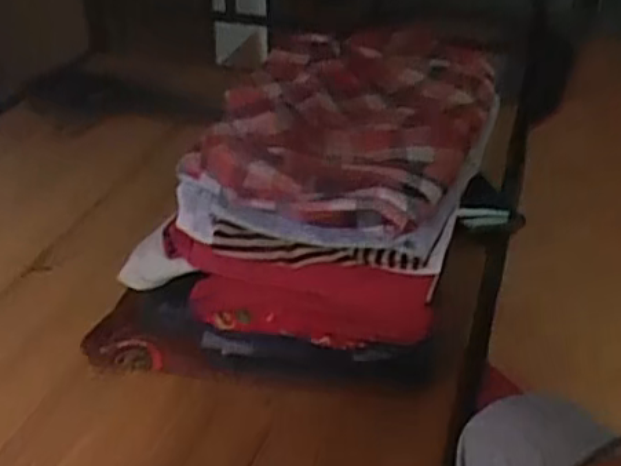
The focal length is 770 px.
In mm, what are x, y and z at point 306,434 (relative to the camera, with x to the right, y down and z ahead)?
(-3, 170, 646)

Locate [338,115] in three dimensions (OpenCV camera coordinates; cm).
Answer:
(2.4, -10.1, 65.8)

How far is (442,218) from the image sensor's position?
591 mm

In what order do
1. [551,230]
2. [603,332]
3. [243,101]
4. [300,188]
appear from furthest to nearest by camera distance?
[603,332] > [551,230] > [243,101] > [300,188]

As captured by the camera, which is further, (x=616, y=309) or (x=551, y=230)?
(x=616, y=309)

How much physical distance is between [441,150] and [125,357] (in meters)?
0.335

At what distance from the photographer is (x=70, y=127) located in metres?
1.150

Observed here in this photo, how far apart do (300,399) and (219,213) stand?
0.182 meters

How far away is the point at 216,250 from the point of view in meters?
0.608

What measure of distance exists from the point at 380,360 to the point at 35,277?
35.7 centimetres

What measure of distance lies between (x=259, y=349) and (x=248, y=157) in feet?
0.591

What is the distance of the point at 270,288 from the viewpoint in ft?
2.061

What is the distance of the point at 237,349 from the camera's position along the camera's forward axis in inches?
26.13

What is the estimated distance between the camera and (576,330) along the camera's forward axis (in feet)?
4.176

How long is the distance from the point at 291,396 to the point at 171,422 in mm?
109

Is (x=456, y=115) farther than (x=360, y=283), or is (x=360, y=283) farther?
(x=456, y=115)

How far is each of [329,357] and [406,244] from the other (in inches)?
5.68

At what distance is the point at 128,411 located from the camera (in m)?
0.676

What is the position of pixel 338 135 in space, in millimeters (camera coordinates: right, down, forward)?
(23, -79, 627)

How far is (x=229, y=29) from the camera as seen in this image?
1351 mm

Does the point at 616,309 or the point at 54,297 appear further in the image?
the point at 616,309

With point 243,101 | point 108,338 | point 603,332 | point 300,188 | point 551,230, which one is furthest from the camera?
point 603,332

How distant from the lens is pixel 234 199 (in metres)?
0.579
